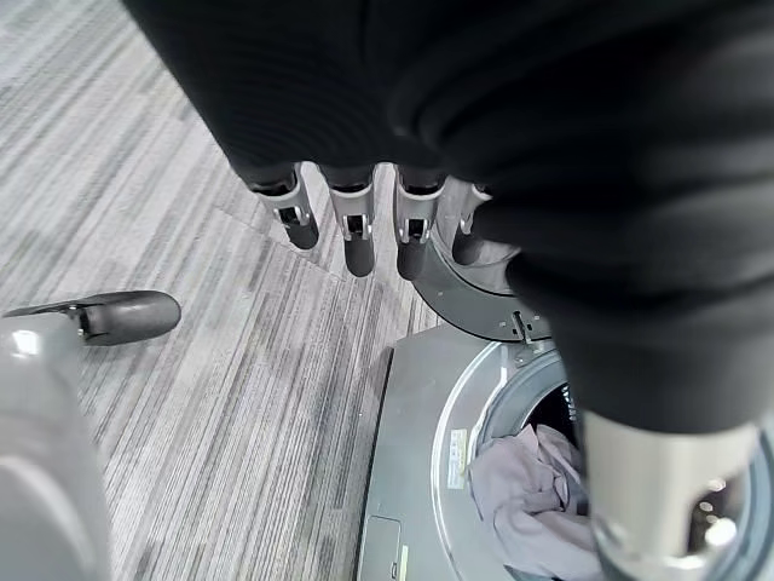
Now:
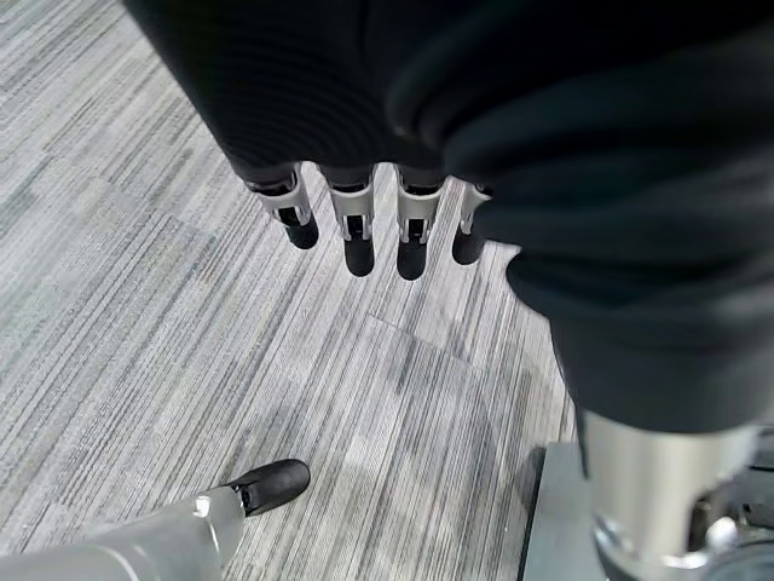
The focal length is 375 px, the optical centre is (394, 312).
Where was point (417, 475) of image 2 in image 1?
[273, 367]
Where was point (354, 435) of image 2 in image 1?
[200, 323]
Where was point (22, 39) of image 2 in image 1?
out of view
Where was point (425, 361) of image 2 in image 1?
[280, 262]
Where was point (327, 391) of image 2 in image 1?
[165, 276]
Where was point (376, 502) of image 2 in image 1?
[226, 389]
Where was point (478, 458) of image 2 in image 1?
[334, 354]
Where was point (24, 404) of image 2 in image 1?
out of view
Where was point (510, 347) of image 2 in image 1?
hidden
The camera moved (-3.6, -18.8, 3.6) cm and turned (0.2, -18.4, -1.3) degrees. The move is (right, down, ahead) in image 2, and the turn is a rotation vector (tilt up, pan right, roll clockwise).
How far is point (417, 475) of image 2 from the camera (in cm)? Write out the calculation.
Match in image 1: (273, 367)
Lens distortion: small
With the camera's turn undone = (273, 367) rotated by (-0.2, 18.4, 1.3) degrees = (396, 364)
Parallax in y = 364 - 475 = -111 px
Pixels from centre = 364 - 312 = 52 px
Depth = (focal length * move down - pixels from centre * move ahead) / parallax = (375 * (-18.8) - 52 * 3.6) / (-111) = (-7050 - 187.2) / (-111) = -7237.2 / (-111) = 65.2 cm
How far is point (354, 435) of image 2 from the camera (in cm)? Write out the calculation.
Match in image 1: (200, 323)
Lens distortion: small
With the camera's turn undone = (200, 323) rotated by (-0.2, 18.4, 1.3) degrees = (335, 320)
Parallax in y = 320 - 435 = -115 px
Pixels from centre = 320 - 312 = 8 px
Depth = (focal length * move down - pixels from centre * move ahead) / parallax = (375 * (-18.8) - 8 * 3.6) / (-115) = (-7050 - 28.8) / (-115) = -7078.8 / (-115) = 61.6 cm
